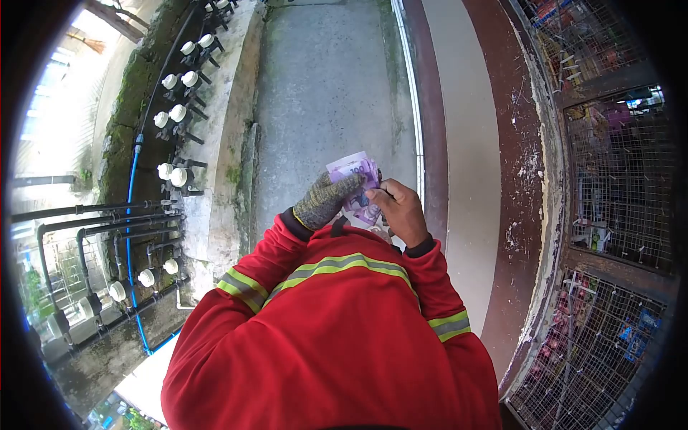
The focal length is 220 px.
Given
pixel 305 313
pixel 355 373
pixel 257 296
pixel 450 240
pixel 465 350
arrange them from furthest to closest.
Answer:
pixel 450 240, pixel 257 296, pixel 465 350, pixel 305 313, pixel 355 373

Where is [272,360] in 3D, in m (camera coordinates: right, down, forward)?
(-0.073, 0.132, 0.166)

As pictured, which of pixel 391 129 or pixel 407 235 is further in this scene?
pixel 391 129

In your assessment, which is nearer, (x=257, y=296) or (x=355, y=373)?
(x=355, y=373)

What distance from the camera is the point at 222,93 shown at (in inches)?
40.08

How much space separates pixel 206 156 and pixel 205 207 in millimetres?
289

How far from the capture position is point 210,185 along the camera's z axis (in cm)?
103.9

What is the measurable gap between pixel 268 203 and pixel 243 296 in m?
1.123

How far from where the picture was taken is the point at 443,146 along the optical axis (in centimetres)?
95.7

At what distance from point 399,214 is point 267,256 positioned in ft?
0.780

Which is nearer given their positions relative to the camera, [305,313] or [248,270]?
[305,313]

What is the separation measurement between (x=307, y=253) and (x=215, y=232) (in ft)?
3.169

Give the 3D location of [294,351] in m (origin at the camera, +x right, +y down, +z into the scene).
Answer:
(-0.053, 0.124, 0.174)

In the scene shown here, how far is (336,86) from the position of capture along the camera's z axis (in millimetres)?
1328

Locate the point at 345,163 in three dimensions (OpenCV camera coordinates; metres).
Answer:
(-0.009, -0.090, 0.347)

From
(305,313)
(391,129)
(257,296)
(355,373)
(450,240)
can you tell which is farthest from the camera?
(391,129)

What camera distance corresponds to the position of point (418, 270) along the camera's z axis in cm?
36.2

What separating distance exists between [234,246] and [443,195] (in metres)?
1.238

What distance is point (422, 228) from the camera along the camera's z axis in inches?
14.22

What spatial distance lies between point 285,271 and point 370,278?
170 mm

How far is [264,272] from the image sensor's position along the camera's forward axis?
0.357 m

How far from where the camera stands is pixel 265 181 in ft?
4.409

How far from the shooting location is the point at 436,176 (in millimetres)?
1076
